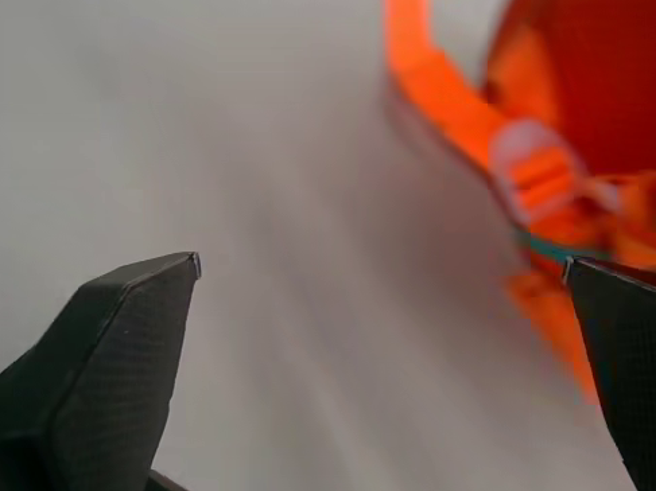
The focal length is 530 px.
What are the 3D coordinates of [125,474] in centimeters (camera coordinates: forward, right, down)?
(6.9, -2.6, 2.9)

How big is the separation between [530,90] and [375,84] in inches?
2.97

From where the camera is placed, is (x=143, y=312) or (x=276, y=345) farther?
(x=276, y=345)

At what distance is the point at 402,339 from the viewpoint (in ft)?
0.583

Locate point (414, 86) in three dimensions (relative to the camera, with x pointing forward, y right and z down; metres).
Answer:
(0.248, 0.040, -0.074)

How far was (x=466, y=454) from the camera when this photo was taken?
0.157 m

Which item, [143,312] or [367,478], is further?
[367,478]

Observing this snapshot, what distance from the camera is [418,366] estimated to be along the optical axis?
173mm

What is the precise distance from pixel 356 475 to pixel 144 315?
0.099 metres

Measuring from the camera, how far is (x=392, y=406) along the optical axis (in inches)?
6.45

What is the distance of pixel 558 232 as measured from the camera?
18.0cm

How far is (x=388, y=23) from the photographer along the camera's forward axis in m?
0.283

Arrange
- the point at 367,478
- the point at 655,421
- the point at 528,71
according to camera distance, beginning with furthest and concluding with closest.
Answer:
1. the point at 528,71
2. the point at 367,478
3. the point at 655,421

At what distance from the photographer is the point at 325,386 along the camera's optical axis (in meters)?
0.164

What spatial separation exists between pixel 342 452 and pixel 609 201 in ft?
0.370

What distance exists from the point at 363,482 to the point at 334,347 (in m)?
0.042

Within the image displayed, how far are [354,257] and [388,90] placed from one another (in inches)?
4.03

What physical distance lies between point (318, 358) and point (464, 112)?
0.429ft

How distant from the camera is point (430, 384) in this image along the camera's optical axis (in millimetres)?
170

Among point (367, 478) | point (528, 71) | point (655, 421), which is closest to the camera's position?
point (655, 421)

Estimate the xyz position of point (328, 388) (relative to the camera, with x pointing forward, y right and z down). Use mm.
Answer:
(164, 0, 44)

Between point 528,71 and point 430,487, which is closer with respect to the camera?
point 430,487

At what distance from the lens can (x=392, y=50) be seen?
266 millimetres
